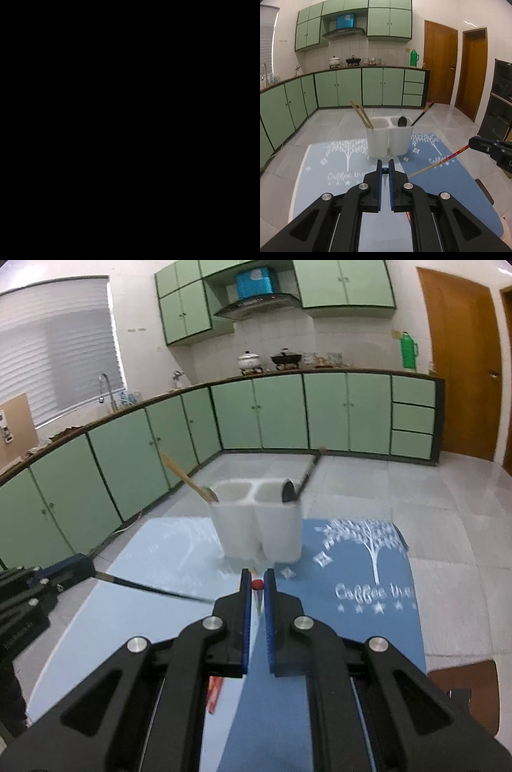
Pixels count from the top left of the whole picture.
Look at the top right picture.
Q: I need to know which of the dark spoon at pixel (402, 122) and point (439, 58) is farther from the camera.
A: point (439, 58)
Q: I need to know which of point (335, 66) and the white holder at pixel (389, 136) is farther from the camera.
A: point (335, 66)
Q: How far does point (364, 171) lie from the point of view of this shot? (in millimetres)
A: 346 mm
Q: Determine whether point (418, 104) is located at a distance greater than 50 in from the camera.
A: yes
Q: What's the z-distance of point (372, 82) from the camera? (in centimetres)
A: 197.6 cm
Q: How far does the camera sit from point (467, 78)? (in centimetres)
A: 219.2 cm
